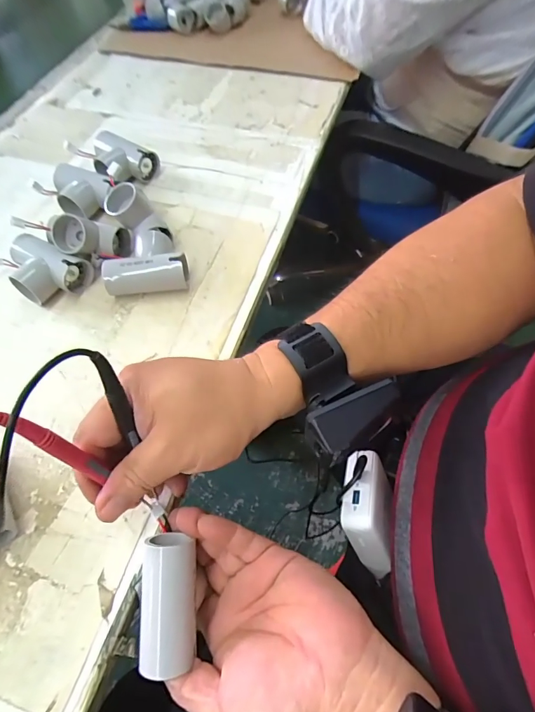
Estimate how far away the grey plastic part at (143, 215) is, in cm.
38.2
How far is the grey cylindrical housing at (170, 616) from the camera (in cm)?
24.6
